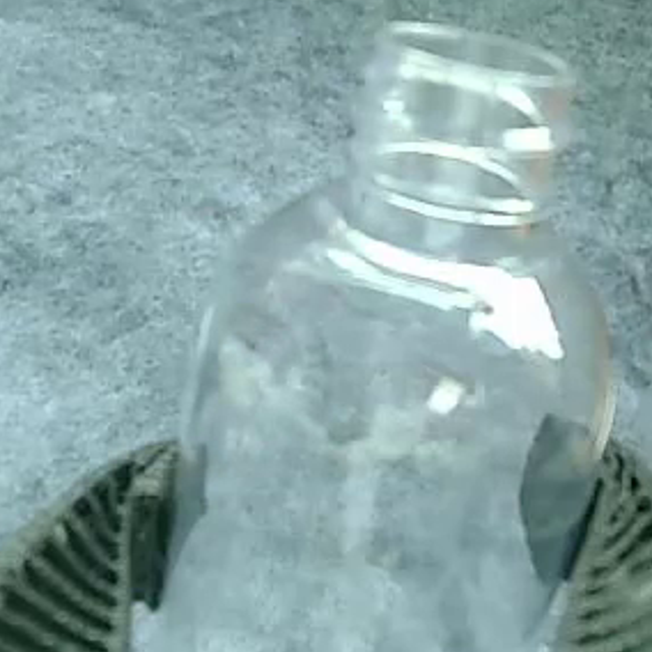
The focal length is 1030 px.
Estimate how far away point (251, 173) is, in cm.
24.9
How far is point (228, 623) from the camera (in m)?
0.121
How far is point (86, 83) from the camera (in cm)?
26.2
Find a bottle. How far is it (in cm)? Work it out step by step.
Location: (402, 393)
Endpoints: (186, 398), (594, 467)
Apparent span = sqrt((594 - 186)^2 + (467 - 398)^2) = 414 px
True span ≈ 4.8 cm
Depth = focal length * true span / apparent span = 1030 * 4.8 / 414 = 11.9 cm
